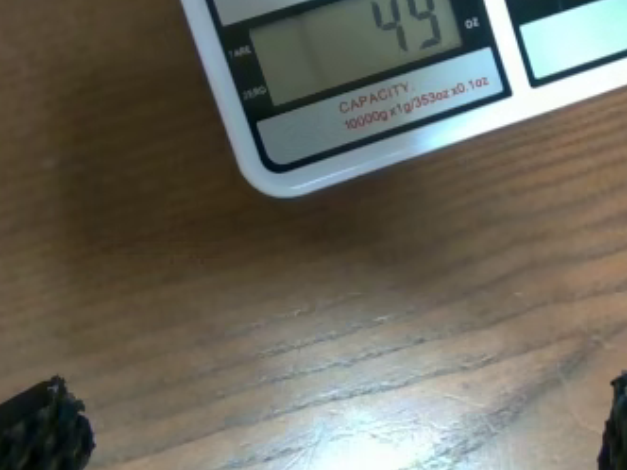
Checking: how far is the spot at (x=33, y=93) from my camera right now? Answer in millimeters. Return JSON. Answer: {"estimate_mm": 164}
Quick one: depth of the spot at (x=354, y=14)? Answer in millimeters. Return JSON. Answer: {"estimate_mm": 149}
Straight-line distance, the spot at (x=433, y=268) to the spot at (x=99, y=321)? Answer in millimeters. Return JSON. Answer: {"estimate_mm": 91}
